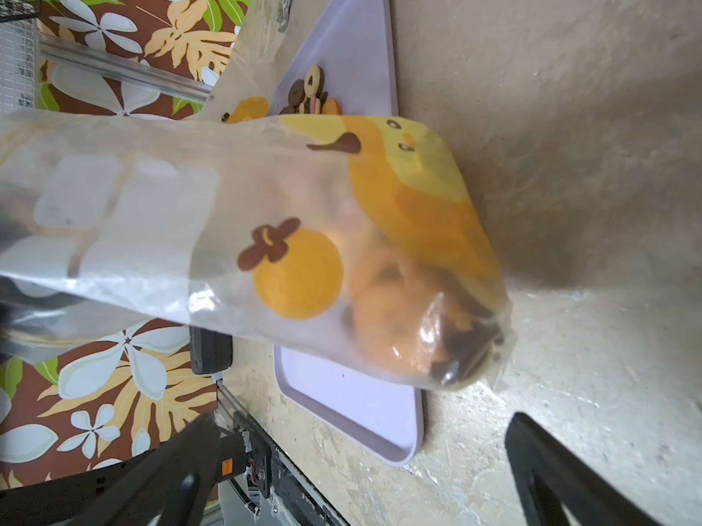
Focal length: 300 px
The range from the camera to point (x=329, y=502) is 33.0 centimetres.
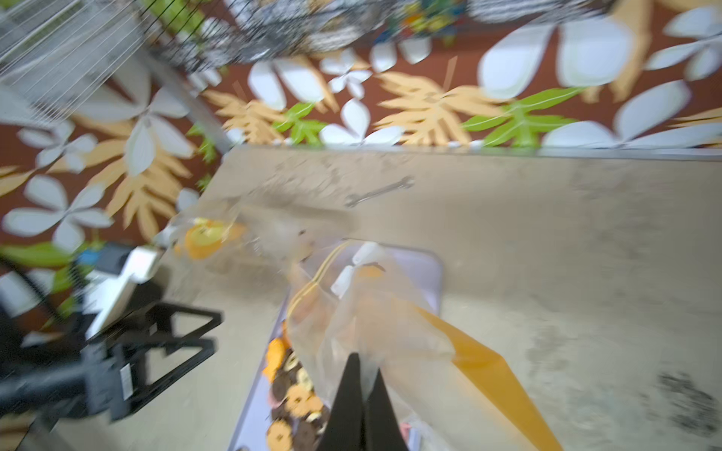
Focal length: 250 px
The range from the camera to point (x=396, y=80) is 48.5 centimetres.
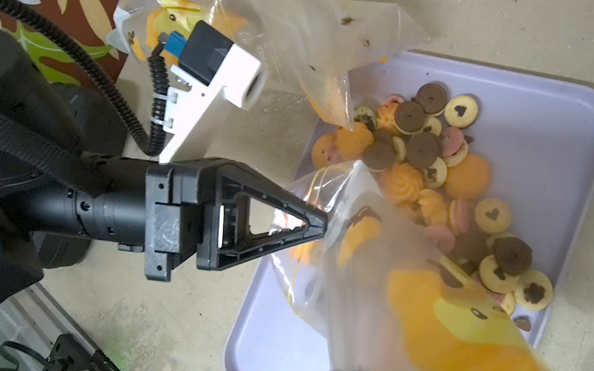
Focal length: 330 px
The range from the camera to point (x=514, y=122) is 28.2 centimetres.
